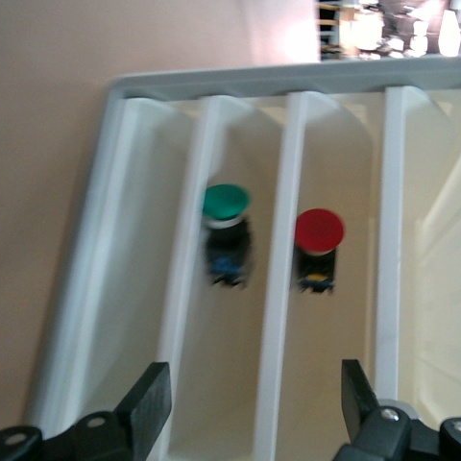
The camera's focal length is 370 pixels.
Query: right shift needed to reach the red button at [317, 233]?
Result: Yes
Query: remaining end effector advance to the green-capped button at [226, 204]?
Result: 0.104 m
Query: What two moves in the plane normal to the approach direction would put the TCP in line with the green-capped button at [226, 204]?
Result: Left: 0.028 m; up: 0.075 m
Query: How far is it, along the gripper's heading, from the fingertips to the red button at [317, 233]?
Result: 0.109 m
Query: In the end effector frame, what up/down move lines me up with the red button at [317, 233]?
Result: Up: 0.053 m
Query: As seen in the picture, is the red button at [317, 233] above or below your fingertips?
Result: Above
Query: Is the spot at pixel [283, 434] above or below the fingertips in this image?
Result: Below
